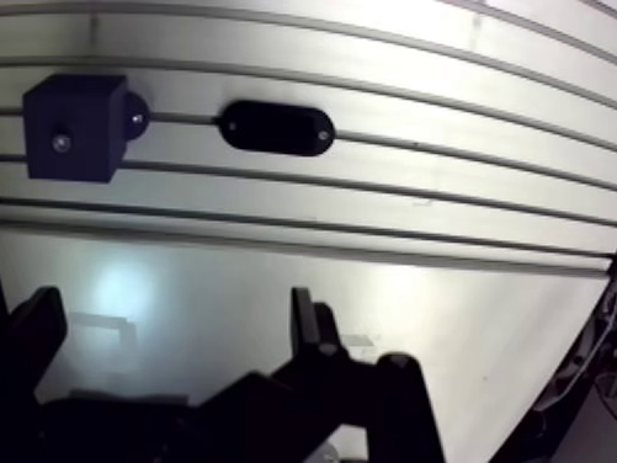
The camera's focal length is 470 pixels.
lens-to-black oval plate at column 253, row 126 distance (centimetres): 41.1
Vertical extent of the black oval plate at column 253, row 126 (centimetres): 1.6
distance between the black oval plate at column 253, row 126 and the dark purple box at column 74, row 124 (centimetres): 15.6
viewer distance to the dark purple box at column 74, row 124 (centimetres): 34.5
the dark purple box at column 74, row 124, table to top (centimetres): 7.7
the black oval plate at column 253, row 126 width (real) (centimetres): 4.2
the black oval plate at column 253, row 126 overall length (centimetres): 10.7
